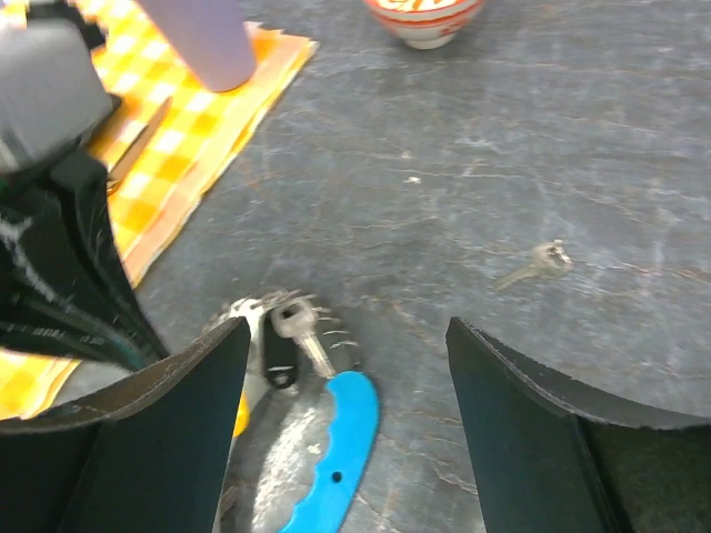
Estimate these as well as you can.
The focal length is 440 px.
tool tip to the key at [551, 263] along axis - 10.3 centimetres.
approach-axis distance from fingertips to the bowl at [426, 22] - 28.4 centimetres.
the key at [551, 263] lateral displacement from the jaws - 13.2 centimetres to the right.
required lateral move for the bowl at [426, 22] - Right.
